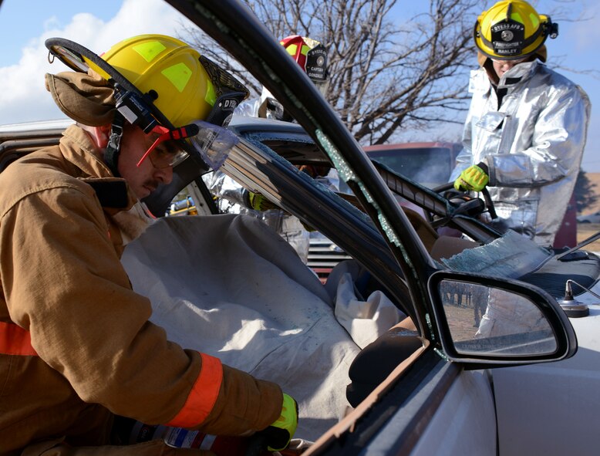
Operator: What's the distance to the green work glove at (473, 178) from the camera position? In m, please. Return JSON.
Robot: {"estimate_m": 3.21}
